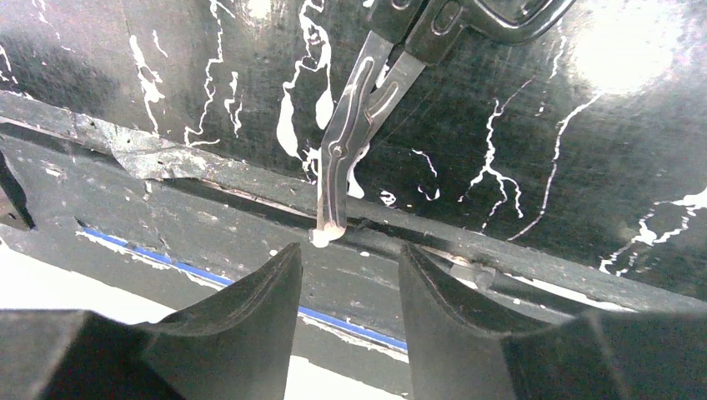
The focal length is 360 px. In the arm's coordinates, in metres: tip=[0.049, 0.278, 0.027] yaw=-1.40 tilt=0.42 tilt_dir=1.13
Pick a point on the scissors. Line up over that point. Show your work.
Scissors: at (367, 106)
Where the gripper would land: (363, 223)
Gap right in the picture ≈ 0.002 m
Gap up in the picture ≈ 0.057 m
Picture right, in the arm's axes = (cos(yaw), sin(yaw)) = (cos(-1.40), sin(-1.40)) = (0.170, -0.985)
Picture up, in the arm's axes = (-sin(yaw), cos(yaw)) = (0.985, 0.170)
Move = gap right * picture right + gap up * picture up = 0.002 * (0.170, -0.985) + 0.057 * (0.985, 0.170) = (0.056, 0.008) m
New position = tip + move = (0.049, 0.278) + (0.056, 0.008) = (0.105, 0.286) m
Length of the move = sqrt(0.056^2 + 0.008^2) = 0.057 m
Lined up before the move (within 0.02 m)? 0.057 >= 0.02, so no
